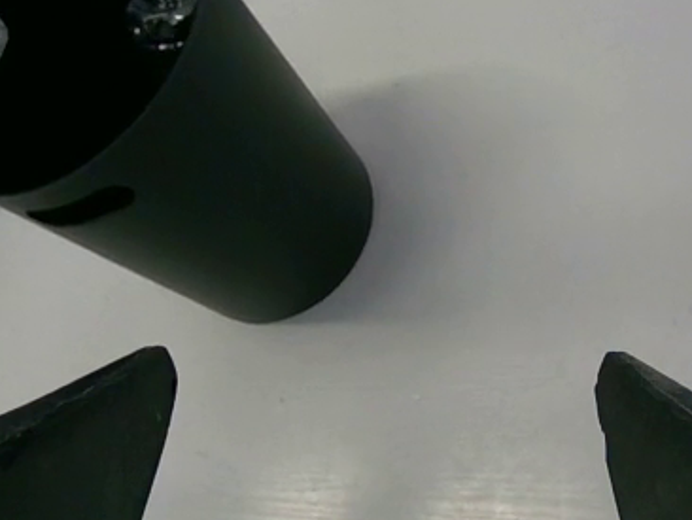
How far away does the point at (519,411) sit from the point where this was shot (centimeters)?
=> 48.5cm
Can you measure the point at (413,214) to the point at (509,307) (centimeters)?
=> 11.2cm
What's the depth to the point at (265,314) (centimeters)?
=> 57.7cm
Which is at less depth: the point at (29,322) or the point at (509,307)?
=> the point at (509,307)
The point at (150,260) — depth (centimeters)?
=> 47.0cm
How far back from the lens is the point at (413,214) (centimeters)?
=> 57.8cm
